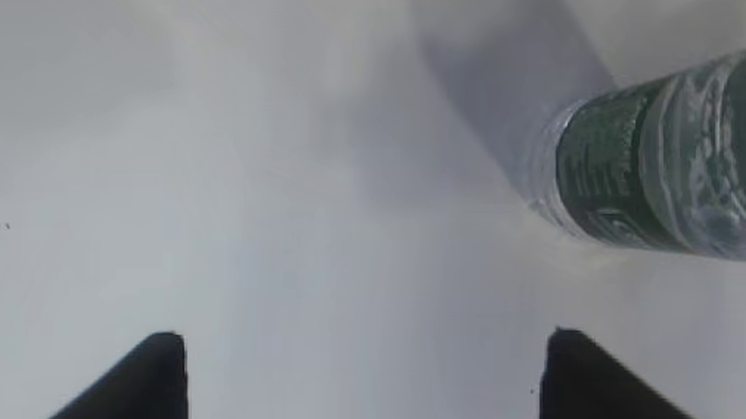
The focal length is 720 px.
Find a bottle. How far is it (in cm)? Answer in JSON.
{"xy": [698, 161], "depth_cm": 18.4}
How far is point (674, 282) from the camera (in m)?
0.29
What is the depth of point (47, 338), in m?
0.25
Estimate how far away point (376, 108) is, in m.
0.27
